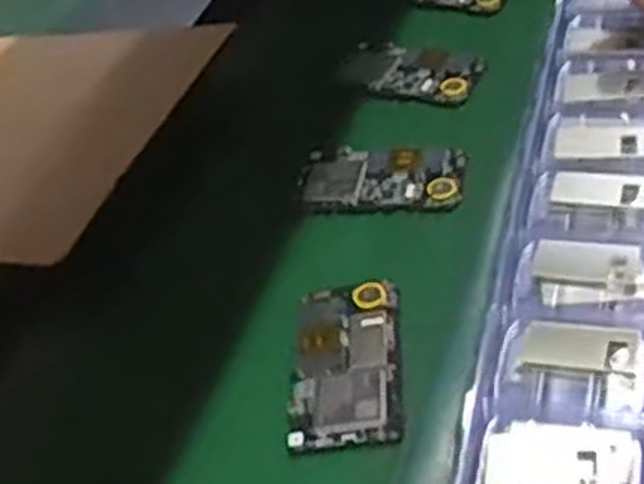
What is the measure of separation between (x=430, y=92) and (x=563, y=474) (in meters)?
0.483

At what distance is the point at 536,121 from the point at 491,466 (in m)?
0.206

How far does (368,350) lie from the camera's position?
1.969 ft

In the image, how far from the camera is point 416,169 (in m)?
0.710

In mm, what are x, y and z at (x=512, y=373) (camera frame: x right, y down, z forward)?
(75, 52, 384)

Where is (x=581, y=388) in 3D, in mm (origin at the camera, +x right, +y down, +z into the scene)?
(99, 56, 372)

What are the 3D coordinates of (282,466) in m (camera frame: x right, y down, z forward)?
(-0.022, 0.130, 0.581)

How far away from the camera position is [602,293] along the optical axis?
15.90 inches

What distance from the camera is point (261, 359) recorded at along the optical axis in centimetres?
60.1

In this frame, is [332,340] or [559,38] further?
[332,340]

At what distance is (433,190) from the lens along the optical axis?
698mm

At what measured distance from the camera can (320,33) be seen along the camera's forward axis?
108.8 cm

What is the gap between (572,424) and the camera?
14.27 inches

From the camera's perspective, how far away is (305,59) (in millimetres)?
1104

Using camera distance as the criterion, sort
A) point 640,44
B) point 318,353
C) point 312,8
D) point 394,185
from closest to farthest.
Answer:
point 640,44 → point 318,353 → point 394,185 → point 312,8

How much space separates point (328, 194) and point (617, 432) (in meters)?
0.390

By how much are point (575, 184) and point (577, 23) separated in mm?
139

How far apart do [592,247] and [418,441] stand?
6.57 inches

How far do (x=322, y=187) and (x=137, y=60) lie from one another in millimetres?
229

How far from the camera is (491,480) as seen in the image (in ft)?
1.152

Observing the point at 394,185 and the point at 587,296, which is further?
the point at 394,185

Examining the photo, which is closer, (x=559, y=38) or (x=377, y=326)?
(x=559, y=38)

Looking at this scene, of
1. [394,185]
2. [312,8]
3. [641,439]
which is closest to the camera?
[641,439]
